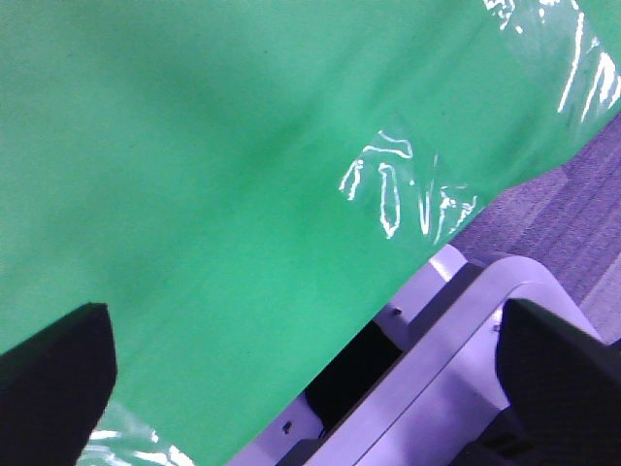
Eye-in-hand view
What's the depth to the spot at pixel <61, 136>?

9.1 in

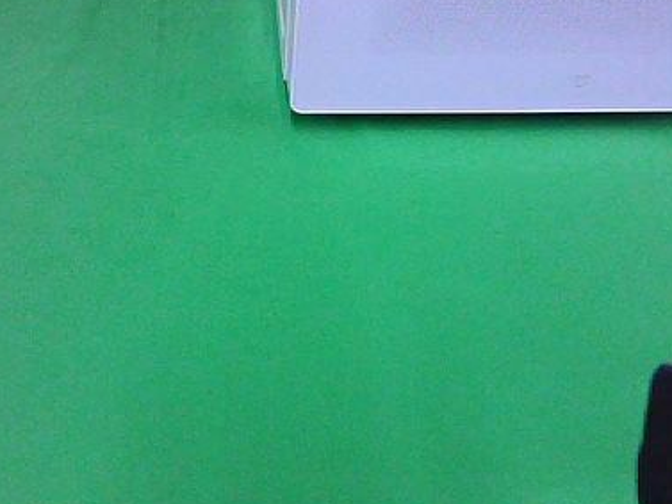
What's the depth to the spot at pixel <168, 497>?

15.1 in

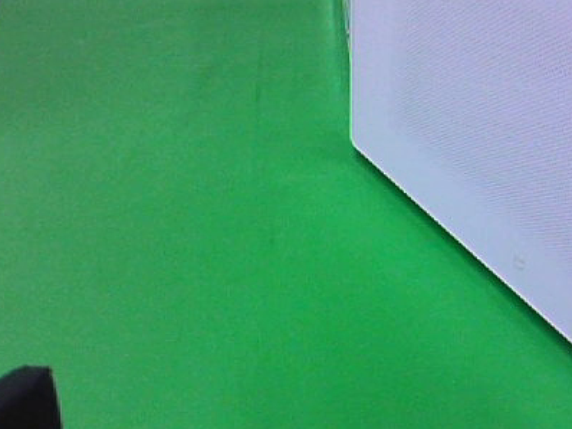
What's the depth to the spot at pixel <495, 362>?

16.1 in

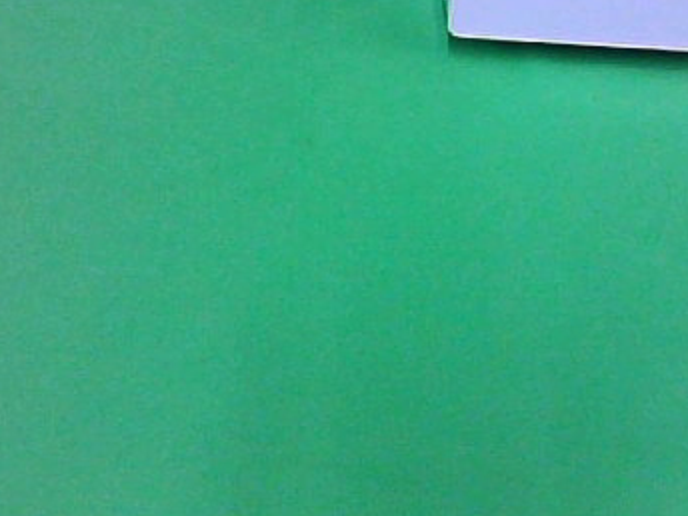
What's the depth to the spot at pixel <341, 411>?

15.9 in

